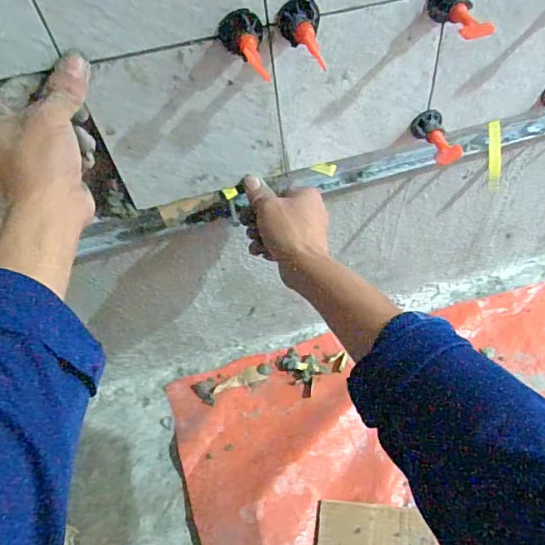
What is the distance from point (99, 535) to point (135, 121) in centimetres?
55.9

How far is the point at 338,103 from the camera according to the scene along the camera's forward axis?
1.439 feet

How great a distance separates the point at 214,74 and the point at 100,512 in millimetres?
602

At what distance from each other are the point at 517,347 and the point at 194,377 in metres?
0.520

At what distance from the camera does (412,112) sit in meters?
0.467

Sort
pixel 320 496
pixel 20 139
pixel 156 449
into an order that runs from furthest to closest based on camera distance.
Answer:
pixel 156 449
pixel 320 496
pixel 20 139

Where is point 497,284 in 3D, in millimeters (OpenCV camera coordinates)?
(390, 21, 811)

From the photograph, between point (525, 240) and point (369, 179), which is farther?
point (525, 240)

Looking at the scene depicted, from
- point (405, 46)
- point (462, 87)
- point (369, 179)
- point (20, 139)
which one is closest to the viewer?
point (20, 139)

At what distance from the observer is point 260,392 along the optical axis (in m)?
0.758

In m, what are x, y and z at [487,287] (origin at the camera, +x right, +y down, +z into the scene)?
(0.373, 0.026, 0.812)

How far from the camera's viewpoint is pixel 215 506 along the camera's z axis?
67.3 centimetres

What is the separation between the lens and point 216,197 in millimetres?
485

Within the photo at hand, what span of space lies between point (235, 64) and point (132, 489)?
1.940ft

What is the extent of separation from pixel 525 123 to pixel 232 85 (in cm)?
36.5

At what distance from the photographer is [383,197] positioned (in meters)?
0.590

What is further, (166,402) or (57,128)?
(166,402)

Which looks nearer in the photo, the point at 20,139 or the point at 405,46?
the point at 20,139

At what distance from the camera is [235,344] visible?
30.20 inches

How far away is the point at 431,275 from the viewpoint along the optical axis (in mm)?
776

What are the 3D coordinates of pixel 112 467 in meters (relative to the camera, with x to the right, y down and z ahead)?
(-0.228, 0.278, 0.722)

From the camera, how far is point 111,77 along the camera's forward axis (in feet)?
1.214

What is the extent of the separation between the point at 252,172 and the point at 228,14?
15.0 cm
